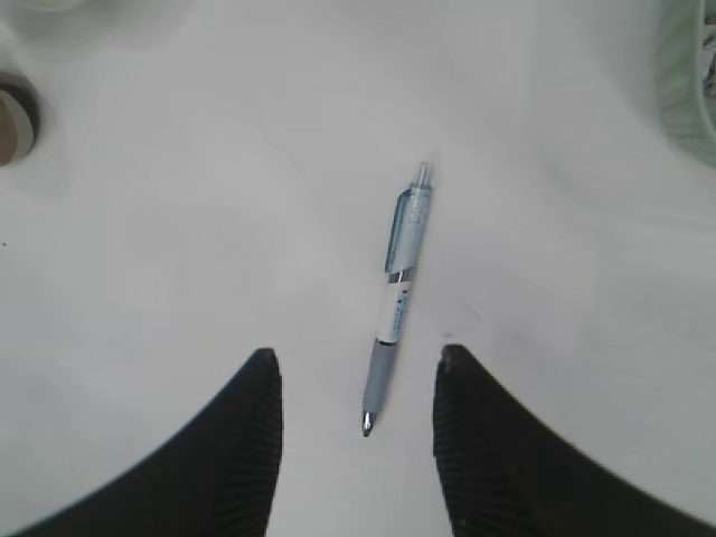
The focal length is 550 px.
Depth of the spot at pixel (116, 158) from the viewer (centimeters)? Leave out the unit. 32.5
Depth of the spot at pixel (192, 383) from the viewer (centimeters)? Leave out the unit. 33.4
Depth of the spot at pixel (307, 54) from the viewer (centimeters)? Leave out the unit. 28.9
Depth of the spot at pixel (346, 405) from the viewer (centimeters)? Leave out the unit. 31.1
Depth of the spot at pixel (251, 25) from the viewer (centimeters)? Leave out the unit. 29.5
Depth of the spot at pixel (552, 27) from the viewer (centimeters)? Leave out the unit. 25.9
